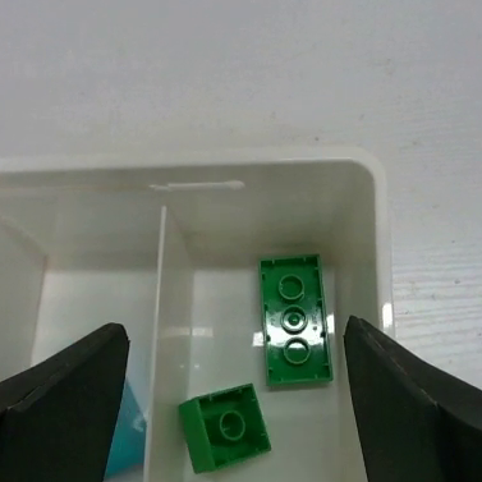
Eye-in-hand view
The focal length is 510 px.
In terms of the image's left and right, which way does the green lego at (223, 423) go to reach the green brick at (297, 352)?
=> right
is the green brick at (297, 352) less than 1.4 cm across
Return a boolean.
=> false
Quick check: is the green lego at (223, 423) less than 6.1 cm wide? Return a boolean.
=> true
